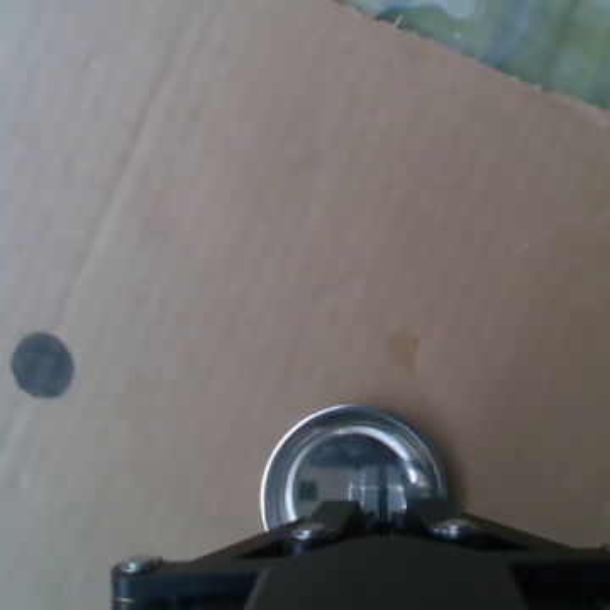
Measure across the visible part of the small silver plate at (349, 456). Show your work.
Real span ≈ 5.7 cm
Opposite edges: (267, 470), (436, 458)
Span in pixels = √((436 - 267)² + (470 - 458)²) = 169 px
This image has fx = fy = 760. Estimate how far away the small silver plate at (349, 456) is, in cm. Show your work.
Depth = focal length × real span / span in pixels = 760 × 5.7 / 169 = 25.6 cm
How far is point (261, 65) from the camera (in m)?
0.265
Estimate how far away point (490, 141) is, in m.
0.268
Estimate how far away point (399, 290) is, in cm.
26.5
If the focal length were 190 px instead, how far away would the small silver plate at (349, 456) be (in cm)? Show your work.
Depth = focal length × real span / span in pixels = 190 × 5.7 / 169 = 6.4 cm
